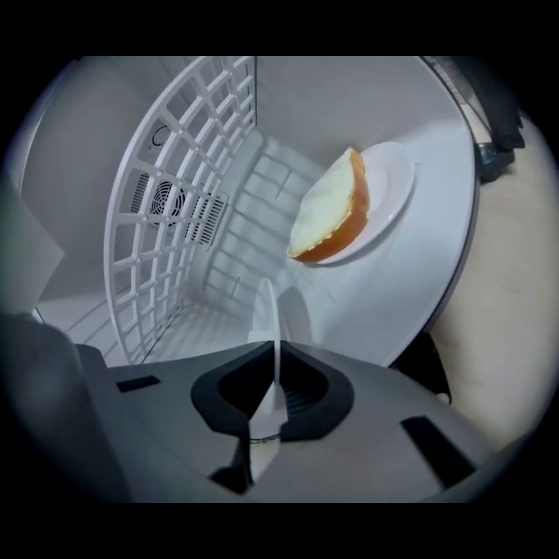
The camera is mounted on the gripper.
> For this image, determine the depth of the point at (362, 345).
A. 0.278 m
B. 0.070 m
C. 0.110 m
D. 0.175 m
B.
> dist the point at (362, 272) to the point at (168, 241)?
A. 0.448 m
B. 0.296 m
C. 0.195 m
B.
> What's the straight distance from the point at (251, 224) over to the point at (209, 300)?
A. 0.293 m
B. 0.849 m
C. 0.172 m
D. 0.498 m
C.
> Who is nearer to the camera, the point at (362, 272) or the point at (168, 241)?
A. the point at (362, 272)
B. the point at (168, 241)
A.
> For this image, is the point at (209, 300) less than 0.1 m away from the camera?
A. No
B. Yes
A.
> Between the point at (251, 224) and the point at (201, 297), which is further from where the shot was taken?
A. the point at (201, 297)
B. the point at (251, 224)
A.
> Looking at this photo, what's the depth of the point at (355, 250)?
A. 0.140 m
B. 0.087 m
B.
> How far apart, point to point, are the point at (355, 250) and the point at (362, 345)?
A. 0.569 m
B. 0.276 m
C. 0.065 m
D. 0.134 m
C.
